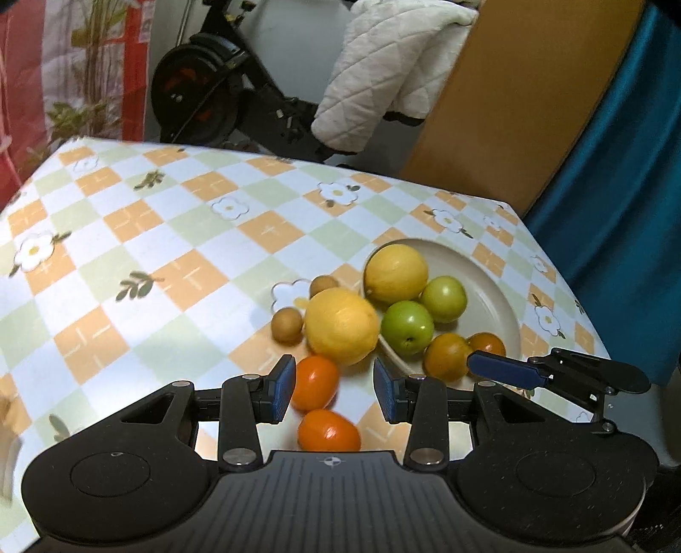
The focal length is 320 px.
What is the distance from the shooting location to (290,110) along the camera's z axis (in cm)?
79.3

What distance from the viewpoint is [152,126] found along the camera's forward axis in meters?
1.121

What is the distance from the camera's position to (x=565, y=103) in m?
0.445

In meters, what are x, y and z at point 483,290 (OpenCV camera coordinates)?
(0.186, 0.003, 0.360)

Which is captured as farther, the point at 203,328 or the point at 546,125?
the point at 546,125

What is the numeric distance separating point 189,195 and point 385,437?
331 mm

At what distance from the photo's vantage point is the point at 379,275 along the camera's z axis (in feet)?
0.933

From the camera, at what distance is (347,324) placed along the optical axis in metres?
0.224

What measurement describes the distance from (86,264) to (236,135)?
3.989ft

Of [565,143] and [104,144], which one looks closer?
[104,144]

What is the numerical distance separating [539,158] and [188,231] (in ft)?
2.287

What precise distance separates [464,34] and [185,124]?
1046 mm

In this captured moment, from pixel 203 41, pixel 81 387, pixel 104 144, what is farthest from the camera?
pixel 203 41

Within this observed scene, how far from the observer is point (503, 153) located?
582 millimetres

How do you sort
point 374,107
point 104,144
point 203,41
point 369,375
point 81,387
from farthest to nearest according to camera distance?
1. point 203,41
2. point 374,107
3. point 104,144
4. point 369,375
5. point 81,387

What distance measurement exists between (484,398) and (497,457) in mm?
32

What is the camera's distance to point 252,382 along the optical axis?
0.105 meters

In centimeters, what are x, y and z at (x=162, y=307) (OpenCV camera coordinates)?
(-14.4, 1.7, 24.3)

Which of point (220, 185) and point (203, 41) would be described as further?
point (203, 41)

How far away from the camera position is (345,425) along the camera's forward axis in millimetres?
197

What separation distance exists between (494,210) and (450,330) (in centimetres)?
39.0

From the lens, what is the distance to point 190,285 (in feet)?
0.872

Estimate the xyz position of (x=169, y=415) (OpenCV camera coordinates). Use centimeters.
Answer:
(-4.4, 3.5, 7.3)
